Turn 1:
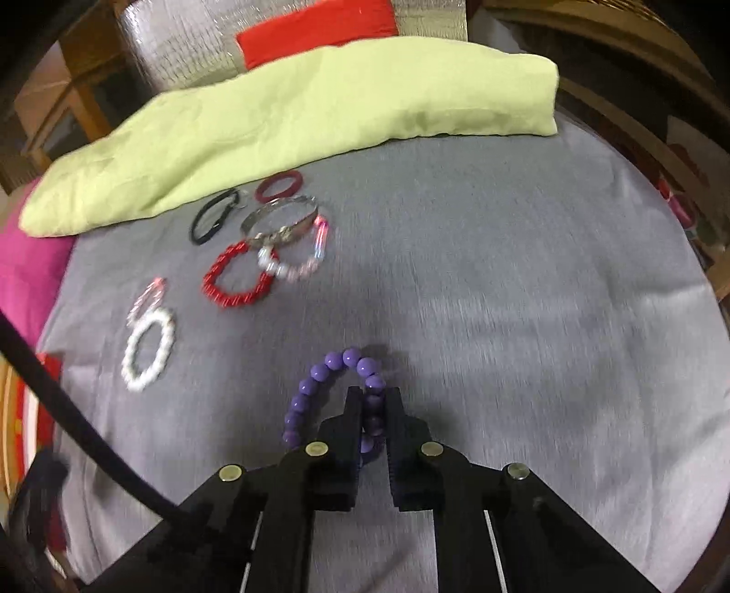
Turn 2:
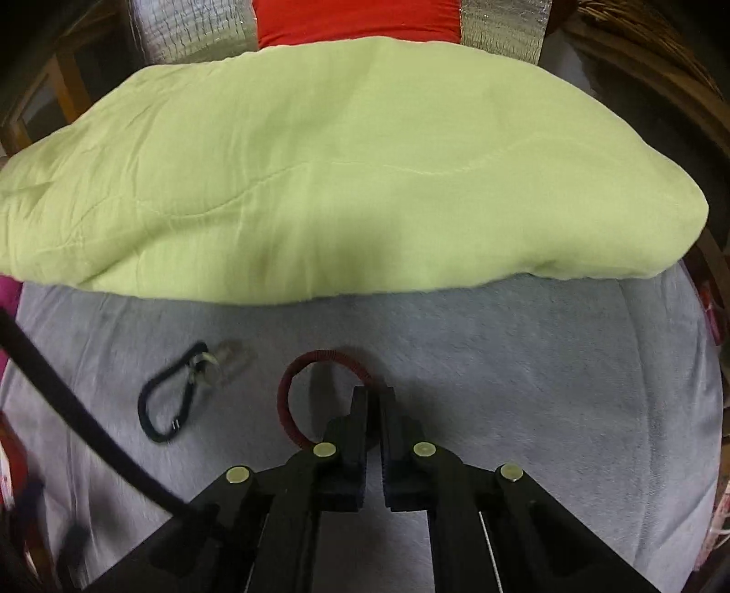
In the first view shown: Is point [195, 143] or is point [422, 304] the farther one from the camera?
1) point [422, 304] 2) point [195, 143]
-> 2) point [195, 143]
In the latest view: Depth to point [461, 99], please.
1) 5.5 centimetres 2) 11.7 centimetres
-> 2) 11.7 centimetres
